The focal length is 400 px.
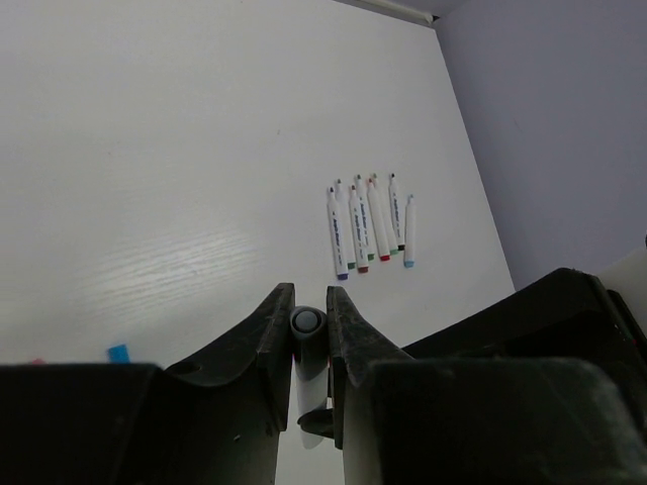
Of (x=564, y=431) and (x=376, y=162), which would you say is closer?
(x=564, y=431)

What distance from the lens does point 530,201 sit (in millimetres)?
743

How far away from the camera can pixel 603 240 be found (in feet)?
2.219

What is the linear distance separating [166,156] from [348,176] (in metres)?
0.228

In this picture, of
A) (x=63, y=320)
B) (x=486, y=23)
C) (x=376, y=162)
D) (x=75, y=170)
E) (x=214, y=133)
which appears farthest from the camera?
(x=486, y=23)

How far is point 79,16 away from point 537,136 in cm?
70.1

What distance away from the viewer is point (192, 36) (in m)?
0.392

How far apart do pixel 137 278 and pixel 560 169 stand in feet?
2.304

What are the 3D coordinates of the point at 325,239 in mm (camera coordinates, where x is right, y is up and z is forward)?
(-2, 9, 456)

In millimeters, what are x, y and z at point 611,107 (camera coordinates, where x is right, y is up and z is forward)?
(456, 225, 627)

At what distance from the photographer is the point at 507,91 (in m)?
0.725

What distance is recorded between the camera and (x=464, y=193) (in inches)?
27.25

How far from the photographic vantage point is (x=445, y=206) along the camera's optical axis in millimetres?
642

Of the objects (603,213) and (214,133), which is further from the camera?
(603,213)

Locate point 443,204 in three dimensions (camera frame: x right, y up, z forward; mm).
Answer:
(189, 70, 639)

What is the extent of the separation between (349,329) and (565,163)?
741mm

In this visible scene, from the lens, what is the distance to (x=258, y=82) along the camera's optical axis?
0.436m

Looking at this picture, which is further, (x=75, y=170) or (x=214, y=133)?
(x=214, y=133)

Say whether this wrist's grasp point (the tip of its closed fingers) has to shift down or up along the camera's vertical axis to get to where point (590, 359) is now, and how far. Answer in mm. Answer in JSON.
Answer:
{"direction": "down", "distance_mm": 24}

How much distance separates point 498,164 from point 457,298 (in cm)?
31.5

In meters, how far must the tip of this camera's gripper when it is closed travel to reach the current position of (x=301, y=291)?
0.274

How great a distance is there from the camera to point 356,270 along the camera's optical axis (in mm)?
480

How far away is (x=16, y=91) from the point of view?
0.285 m

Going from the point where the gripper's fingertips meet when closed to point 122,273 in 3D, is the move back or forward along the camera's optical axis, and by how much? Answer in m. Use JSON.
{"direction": "forward", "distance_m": 0.159}

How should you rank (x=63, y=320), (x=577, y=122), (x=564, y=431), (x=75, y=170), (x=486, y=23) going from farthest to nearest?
(x=486, y=23) → (x=577, y=122) → (x=75, y=170) → (x=63, y=320) → (x=564, y=431)

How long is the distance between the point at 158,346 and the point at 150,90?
224mm

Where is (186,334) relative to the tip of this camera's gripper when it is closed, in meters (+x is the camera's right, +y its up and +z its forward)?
(-0.112, -0.057, 0.183)
